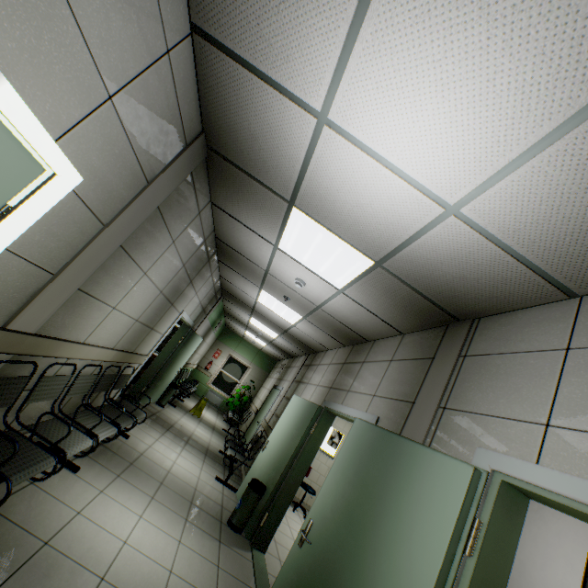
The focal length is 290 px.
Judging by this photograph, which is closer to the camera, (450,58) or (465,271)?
(450,58)

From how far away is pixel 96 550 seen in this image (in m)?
2.42

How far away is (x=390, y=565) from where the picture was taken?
1.76 meters

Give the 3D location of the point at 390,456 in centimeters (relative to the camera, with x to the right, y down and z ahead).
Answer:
(76, 128, 231)

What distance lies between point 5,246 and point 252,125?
5.66 ft

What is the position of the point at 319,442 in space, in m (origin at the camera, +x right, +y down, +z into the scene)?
(0.39, 2.27, 4.50)

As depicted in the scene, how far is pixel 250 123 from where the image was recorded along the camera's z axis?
7.25 feet

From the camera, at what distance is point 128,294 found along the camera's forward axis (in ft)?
10.7

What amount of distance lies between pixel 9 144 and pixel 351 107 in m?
1.69

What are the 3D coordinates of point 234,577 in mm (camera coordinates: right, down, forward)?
(-645, 3084, 3199)

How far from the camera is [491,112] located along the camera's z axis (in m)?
1.33

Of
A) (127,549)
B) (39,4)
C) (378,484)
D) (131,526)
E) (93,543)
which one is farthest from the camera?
(131,526)

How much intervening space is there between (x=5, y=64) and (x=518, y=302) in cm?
317

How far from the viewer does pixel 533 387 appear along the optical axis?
1801 millimetres

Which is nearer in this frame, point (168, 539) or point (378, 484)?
point (378, 484)

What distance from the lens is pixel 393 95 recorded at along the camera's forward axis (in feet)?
4.91

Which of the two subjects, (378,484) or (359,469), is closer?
(378,484)

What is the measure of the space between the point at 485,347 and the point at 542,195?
1.30m

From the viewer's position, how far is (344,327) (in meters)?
4.81

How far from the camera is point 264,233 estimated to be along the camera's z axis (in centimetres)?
361

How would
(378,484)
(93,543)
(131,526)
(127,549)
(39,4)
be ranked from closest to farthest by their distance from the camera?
(39,4), (378,484), (93,543), (127,549), (131,526)

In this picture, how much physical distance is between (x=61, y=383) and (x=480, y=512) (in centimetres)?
362

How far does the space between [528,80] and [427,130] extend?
1.45 feet
